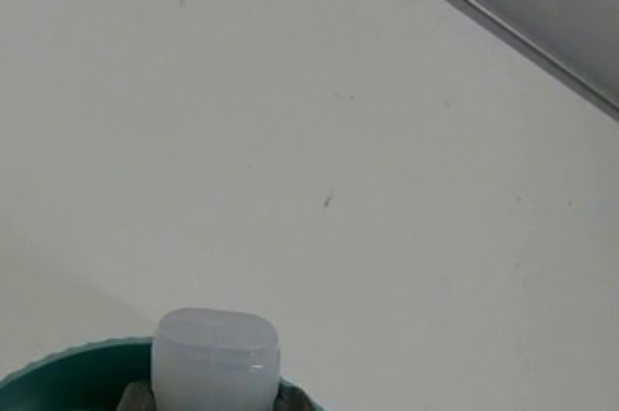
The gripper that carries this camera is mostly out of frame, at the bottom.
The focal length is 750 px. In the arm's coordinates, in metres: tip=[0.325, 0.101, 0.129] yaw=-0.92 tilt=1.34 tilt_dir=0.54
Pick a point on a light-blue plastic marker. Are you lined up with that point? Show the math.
Light-blue plastic marker: at (218, 356)
Spot straight below the gripper: (220, 407)
Gap right in the image ≈ -0.007 m
Gap up in the image ≈ 0.004 m
Image right, in the arm's axes = (cos(yaw), sin(yaw)) = (cos(-0.92), sin(-0.92)) = (0.606, -0.796)
Image up, in the arm's axes = (-sin(yaw), cos(yaw)) = (0.796, 0.606)
Move = gap right × image right + gap up × image up = -0.007 × (0.606, -0.796) + 0.004 × (0.796, 0.606) = (-0.001, 0.008) m
Target = tip + move = (0.325, 0.101) + (-0.001, 0.008) = (0.324, 0.109) m
Distance to move = √((-0.001)² + 0.008²) = 0.008 m
Lined up (within 0.02 m)? 0.008 < 0.02, so yes
